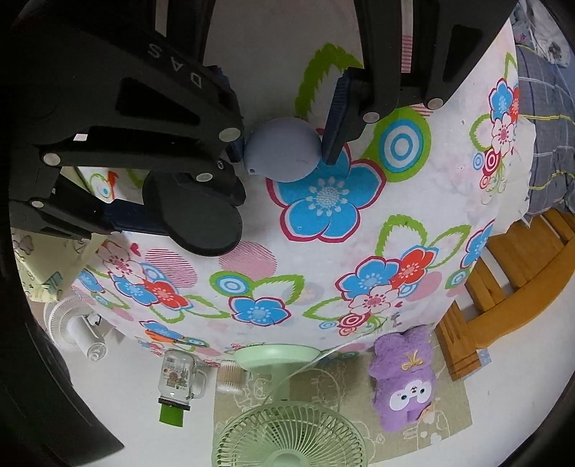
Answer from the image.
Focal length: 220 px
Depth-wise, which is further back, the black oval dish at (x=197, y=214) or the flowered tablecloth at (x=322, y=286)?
The flowered tablecloth.
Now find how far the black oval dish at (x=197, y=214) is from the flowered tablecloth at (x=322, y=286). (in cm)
15.5 centimetres.
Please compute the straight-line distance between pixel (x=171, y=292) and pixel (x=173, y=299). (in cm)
1.9 centimetres.
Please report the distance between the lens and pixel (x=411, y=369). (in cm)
27.4 centimetres.
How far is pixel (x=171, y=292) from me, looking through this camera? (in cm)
23.4 centimetres.
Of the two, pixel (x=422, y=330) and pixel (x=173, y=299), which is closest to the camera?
Pixel (x=173, y=299).
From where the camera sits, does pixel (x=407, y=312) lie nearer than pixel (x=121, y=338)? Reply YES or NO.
YES.
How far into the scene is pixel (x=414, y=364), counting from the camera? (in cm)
27.8 centimetres.
